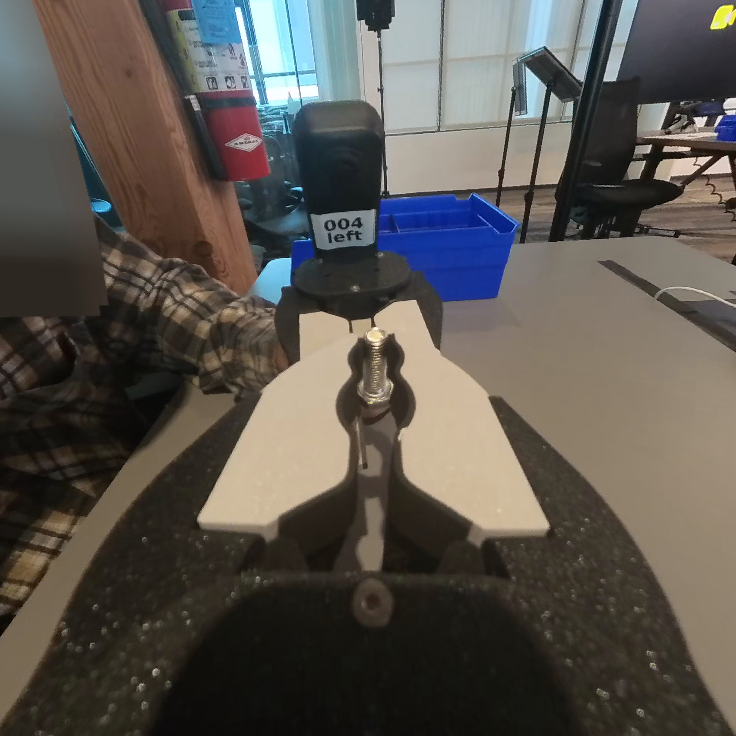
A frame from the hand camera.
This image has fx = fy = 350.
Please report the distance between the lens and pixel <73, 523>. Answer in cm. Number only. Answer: 26.5
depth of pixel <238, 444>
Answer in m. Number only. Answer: 0.080
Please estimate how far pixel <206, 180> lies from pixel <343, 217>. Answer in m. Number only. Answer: 0.614
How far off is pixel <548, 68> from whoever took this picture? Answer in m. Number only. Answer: 1.488
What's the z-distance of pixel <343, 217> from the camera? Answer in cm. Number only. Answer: 20.9
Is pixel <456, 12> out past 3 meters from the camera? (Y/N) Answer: Y
